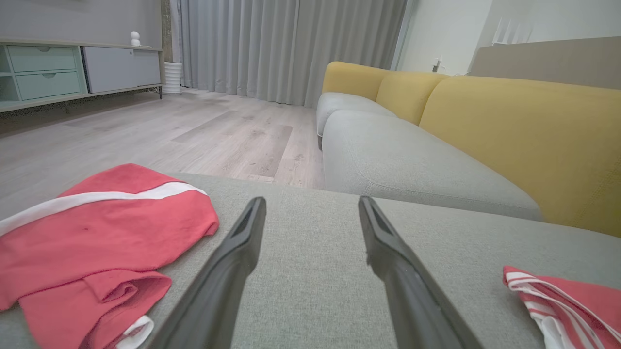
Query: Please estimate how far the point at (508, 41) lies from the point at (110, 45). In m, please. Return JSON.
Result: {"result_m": 2.841}
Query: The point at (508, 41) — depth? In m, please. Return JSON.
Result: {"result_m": 1.496}
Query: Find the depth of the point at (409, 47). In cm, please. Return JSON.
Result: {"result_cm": 275.0}
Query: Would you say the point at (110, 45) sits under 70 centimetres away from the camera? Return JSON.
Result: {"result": false}
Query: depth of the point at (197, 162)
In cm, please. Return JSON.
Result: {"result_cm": 129.0}
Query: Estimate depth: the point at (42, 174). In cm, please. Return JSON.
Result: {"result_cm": 96.0}
